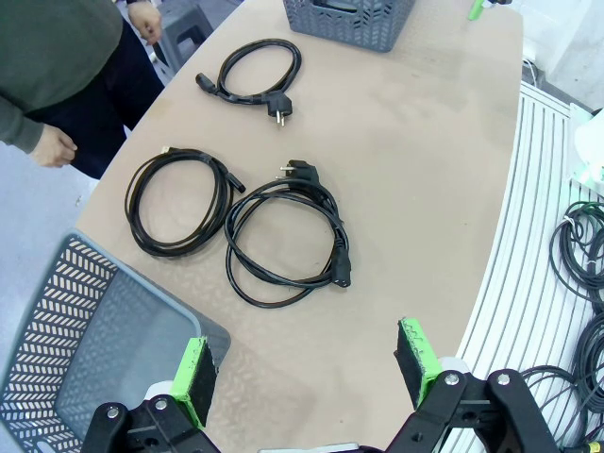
depth from camera for the point at [22, 246]
(in centimeters) Format: JSON
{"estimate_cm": 126.9}
What's the depth of the point at [169, 111] in this frame in centimeters? Format: JSON
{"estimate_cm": 52.2}
Measure the straight-line distance from the point at [22, 246] to the point at [315, 156]. (in centimeters) Format: JSON
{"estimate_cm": 156.4}
What's the camera depth reading for the point at [444, 299] in centimeters? Format: JSON
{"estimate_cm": 40.7}
does the camera sit more than 83 cm from the point at [379, 37]
Format: JSON
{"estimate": false}
How far apart are the point at [379, 37] and the point at [444, 299] in real space, point to point in centimeters? Format: JSON
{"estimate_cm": 41.9}
Tell me the distance between the camera and the point at [315, 156]. (in centimeters) Format: JSON
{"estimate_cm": 48.3}
